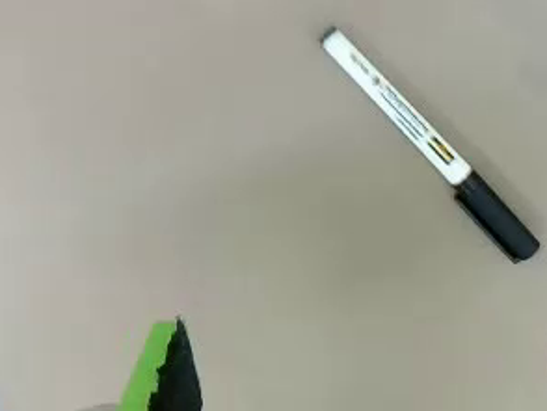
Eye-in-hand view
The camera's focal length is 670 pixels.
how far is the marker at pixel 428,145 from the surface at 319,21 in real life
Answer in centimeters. approx 7.4 centimeters
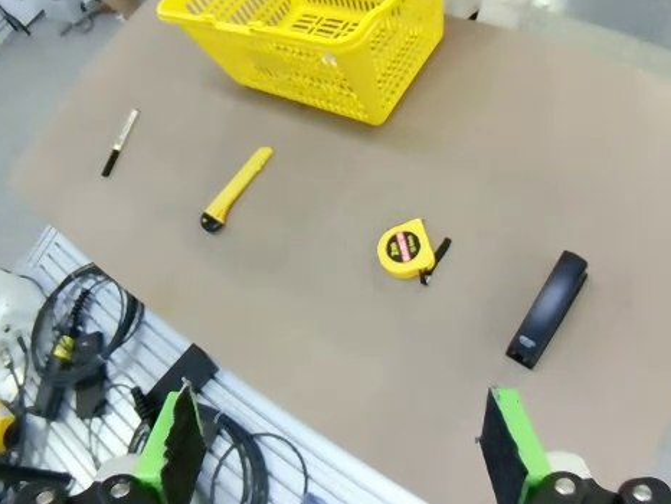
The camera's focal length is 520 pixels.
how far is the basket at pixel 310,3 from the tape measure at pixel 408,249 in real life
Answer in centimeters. approx 48.4 centimeters
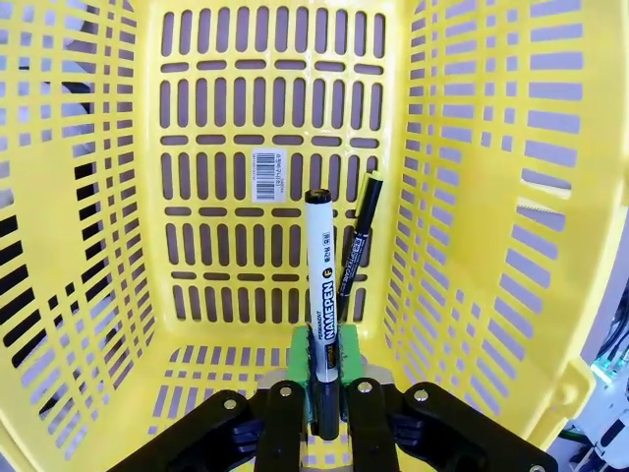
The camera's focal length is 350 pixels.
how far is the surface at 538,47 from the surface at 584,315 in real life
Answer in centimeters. approx 10.9 centimeters
